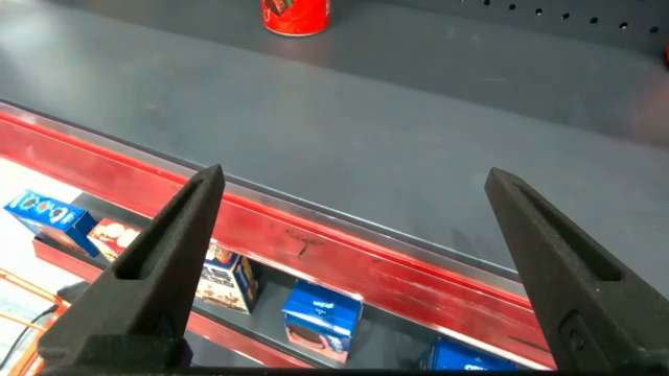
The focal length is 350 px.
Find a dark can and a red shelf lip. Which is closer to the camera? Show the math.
Dark can: at (294, 17), depth ~ 29.7 cm
Red shelf lip: at (479, 313), depth ~ 17.2 cm
Comparison: 17.2 < 29.7
Answer: red shelf lip
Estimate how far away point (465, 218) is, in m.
0.185
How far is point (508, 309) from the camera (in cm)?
16.4
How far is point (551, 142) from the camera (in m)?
0.223
